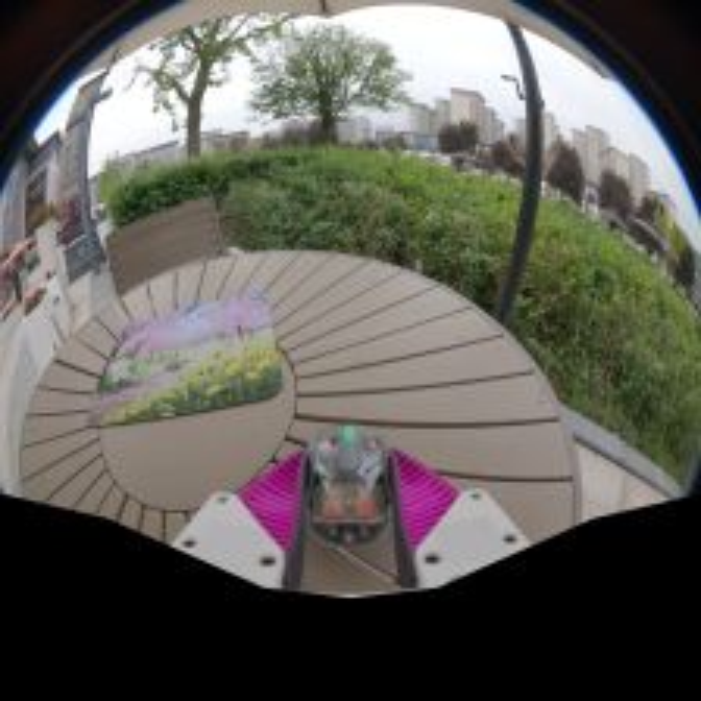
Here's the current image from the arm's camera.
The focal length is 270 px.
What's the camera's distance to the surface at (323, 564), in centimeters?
It's roughly 14 centimeters from the lens.
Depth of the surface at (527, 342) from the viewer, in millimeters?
I'd estimate 1193 millimeters.
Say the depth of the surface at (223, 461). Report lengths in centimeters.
About 20 centimeters.
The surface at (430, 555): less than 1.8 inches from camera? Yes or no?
no
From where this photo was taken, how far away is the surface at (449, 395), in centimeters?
The depth is 27 centimeters.
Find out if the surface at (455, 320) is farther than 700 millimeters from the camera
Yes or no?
no
